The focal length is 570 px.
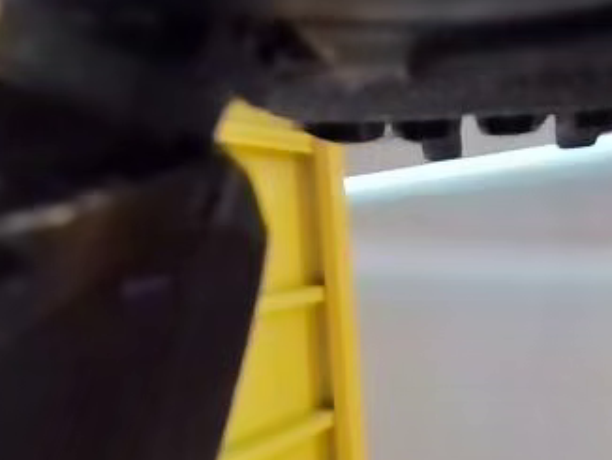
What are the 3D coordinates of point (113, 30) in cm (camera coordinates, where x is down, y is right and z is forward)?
(-1.9, -1.8, 5.9)

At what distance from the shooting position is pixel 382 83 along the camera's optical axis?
0.210 feet

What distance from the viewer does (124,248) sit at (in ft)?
0.191

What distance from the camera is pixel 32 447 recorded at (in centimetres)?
5.3

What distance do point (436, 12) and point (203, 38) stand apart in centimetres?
2.3

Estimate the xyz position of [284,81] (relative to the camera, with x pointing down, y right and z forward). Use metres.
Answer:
(-0.016, -0.002, 0.065)

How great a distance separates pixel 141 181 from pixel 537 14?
0.041 metres

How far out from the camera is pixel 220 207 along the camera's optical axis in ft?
0.223

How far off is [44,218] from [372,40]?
0.110 ft

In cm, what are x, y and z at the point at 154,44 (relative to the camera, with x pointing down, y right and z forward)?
(-1.8, -1.4, 6.0)

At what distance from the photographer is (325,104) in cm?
7.0

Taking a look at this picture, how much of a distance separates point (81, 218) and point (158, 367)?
0.060 feet

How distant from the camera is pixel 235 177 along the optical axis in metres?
0.071

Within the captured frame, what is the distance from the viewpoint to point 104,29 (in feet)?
0.193

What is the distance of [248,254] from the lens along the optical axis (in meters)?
0.073

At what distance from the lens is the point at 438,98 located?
2.67 inches
